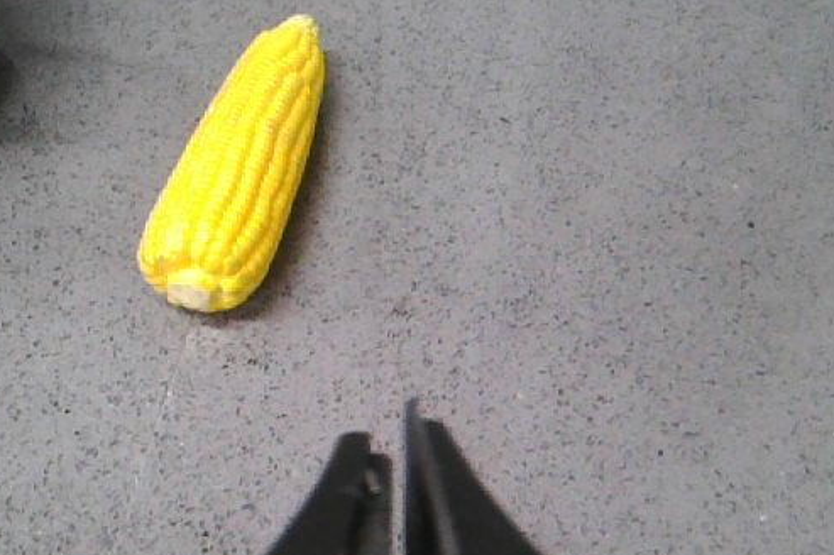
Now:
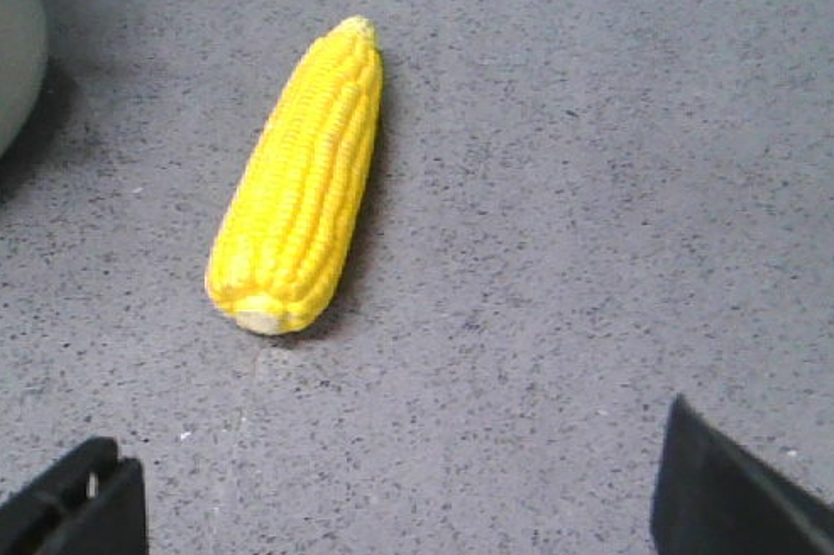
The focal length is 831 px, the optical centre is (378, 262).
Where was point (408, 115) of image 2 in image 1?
[348, 113]
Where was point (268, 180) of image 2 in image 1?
[205, 159]
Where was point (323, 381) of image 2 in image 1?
[252, 359]
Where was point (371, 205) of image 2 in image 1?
[308, 195]
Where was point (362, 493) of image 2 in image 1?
[284, 466]
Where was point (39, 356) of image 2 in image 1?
out of view
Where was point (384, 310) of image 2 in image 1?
[316, 294]
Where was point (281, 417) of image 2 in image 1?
[207, 392]
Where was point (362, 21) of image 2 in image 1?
[308, 19]
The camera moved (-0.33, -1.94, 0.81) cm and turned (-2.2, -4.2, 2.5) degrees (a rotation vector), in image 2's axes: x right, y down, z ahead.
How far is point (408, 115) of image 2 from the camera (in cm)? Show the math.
In image 1: (348, 113)
Lens distortion: small
Without the rotation = (348, 113) rotated by (2.2, 4.2, -2.5) degrees = (402, 80)
Disparity in y = 80 - 115 = -35 px
Pixels from centre = 80 - 262 = -182 px
Depth = (focal length · move down - pixels from centre · move ahead) / disparity = (831 · (-1.94) - (-182) · 0.81) / (-35) = (-1612.14 - (-147.42)) / (-35) = -1464.72 / (-35) = 41.8 cm
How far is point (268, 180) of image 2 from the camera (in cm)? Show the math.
In image 1: (205, 159)
Lens distortion: small
Without the rotation = (205, 159) rotated by (2.2, 4.2, -2.5) degrees = (262, 134)
Disparity in y = 134 - 180 = -46 px
Pixels from centre = 134 - 262 = -128 px
Depth = (focal length · move down - pixels from centre · move ahead) / disparity = (831 · (-1.94) - (-128) · 0.81) / (-46) = (-1612.14 - (-103.68)) / (-46) = -1508.46 / (-46) = 32.8 cm
